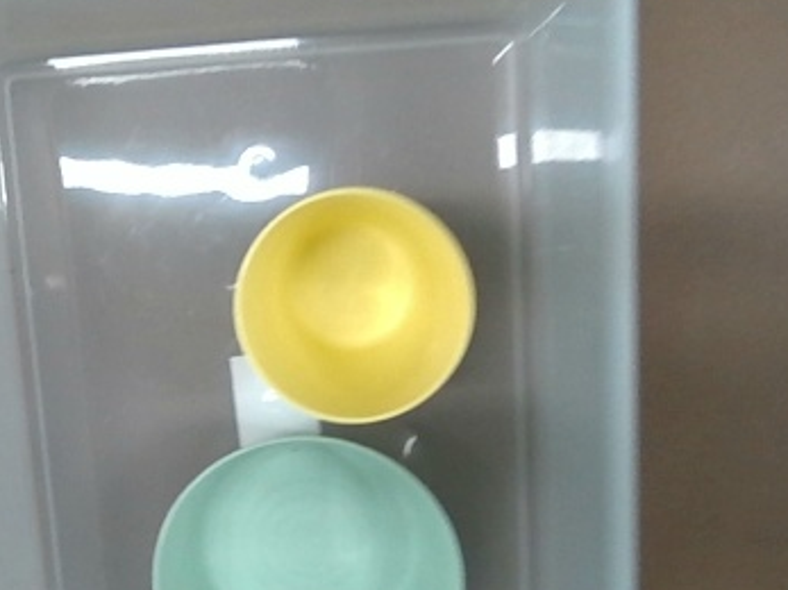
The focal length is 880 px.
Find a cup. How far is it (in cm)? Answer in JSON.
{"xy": [305, 566], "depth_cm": 39.0}
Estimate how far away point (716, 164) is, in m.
0.35
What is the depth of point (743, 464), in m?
0.37
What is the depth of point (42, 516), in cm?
39.7
